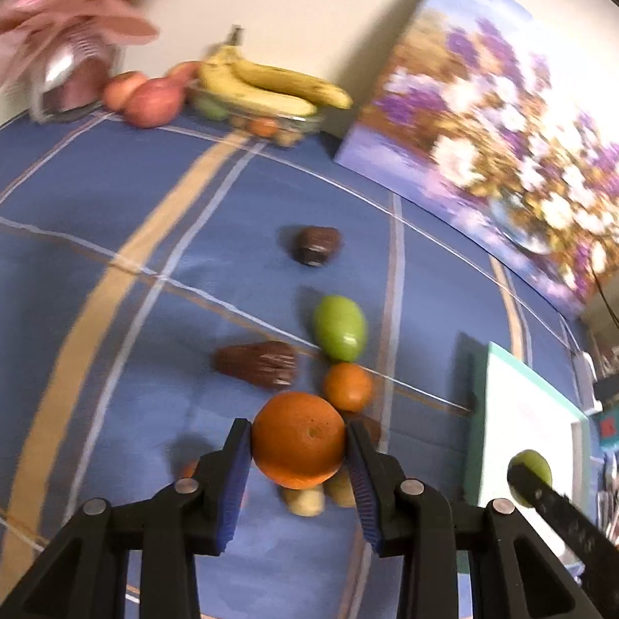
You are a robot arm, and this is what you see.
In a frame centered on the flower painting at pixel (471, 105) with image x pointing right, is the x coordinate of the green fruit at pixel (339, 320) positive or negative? negative
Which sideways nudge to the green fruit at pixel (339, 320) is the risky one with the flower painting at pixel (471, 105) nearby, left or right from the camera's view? right
